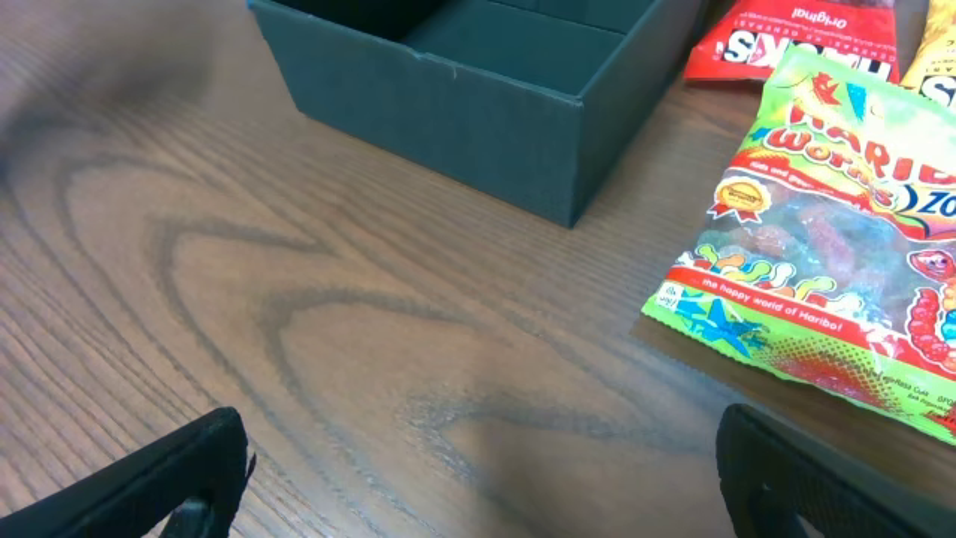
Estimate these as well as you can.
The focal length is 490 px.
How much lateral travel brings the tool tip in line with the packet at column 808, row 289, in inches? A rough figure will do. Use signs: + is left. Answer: -5
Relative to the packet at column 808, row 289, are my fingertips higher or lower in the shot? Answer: lower
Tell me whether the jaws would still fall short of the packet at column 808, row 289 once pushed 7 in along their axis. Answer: no
